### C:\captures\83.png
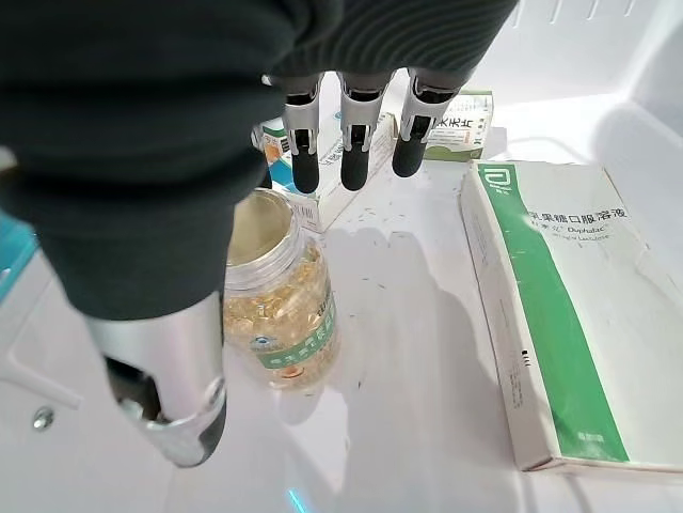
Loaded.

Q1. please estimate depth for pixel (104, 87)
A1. It's about 4.1 cm away.

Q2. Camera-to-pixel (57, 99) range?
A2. That's 3.9 cm.

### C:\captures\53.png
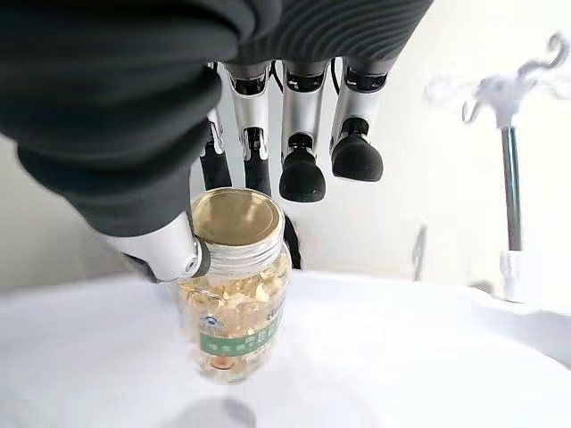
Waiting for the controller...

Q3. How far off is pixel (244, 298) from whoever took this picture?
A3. The camera is 9.8 cm from pixel (244, 298).

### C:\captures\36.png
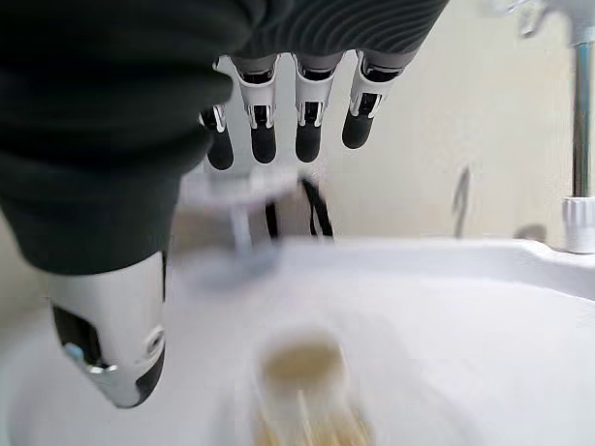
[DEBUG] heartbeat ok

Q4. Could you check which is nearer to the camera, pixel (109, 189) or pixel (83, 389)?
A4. It looks like pixel (109, 189) is nearer.

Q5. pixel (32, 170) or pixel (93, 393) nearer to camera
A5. It's pixel (32, 170).

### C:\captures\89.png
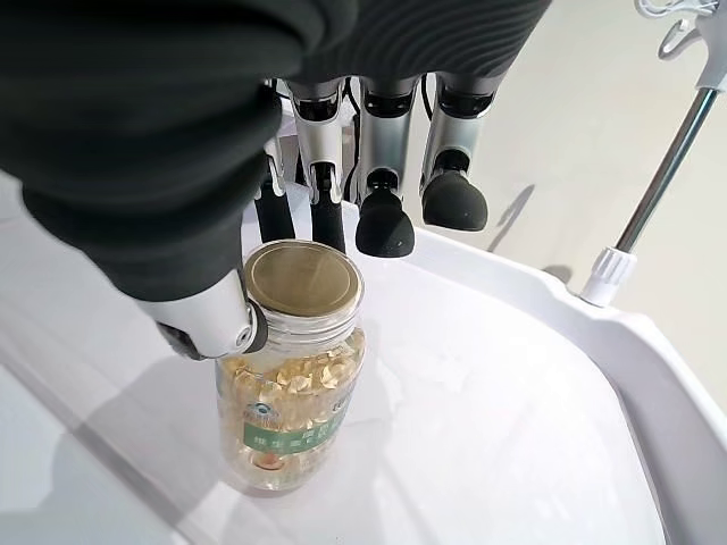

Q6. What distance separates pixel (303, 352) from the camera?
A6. 9.4 cm or so.

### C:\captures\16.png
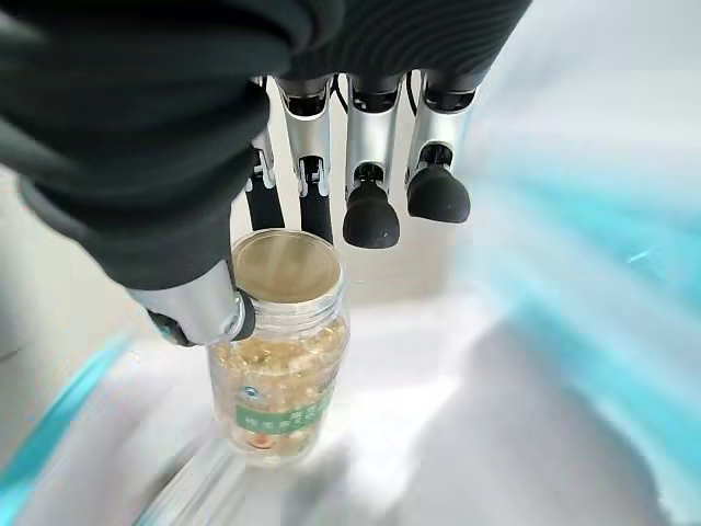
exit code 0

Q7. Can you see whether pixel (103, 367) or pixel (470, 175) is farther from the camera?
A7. Looks like pixel (470, 175).

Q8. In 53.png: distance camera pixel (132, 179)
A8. That's 4.6 cm.

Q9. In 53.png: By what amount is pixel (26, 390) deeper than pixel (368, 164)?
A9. 11.8 cm behind.

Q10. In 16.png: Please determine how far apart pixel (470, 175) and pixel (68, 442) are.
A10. Around 43.8 cm, point to point.

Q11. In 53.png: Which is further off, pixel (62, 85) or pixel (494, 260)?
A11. Pixel (494, 260), it's more distant.

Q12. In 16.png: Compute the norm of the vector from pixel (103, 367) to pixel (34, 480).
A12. Somewhere around 10.6 cm.

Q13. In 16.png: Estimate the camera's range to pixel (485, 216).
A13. 34.6 cm, roughly.

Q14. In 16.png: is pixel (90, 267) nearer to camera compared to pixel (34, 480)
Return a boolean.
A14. False

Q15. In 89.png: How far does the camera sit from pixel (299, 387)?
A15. Its depth is about 9.7 cm.

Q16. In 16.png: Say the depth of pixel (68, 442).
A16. The depth is 26.4 cm.

